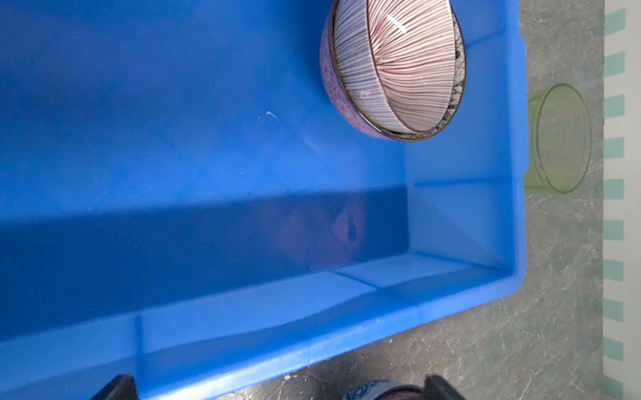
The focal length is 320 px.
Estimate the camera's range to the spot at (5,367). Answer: 13.0 centimetres.
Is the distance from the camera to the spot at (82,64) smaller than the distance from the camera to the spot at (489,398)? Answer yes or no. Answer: Yes.
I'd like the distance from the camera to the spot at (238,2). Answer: 23.0 centimetres.
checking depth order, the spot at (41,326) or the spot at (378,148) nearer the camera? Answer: The spot at (41,326).
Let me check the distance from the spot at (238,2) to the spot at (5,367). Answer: 24.7 centimetres.
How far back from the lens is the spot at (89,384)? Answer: 11.7 centimetres.
